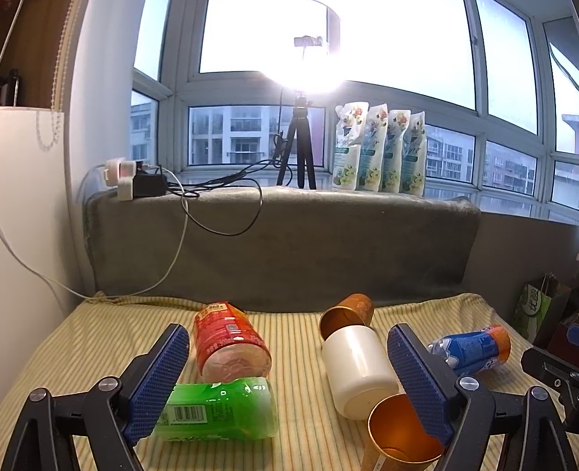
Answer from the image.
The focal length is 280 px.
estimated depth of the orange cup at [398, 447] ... 20 cm
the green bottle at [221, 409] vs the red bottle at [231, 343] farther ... the red bottle
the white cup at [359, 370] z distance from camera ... 25 cm
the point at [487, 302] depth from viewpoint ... 59 cm
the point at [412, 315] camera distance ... 45 cm
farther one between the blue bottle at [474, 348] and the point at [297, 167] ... the point at [297, 167]
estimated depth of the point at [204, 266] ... 48 cm
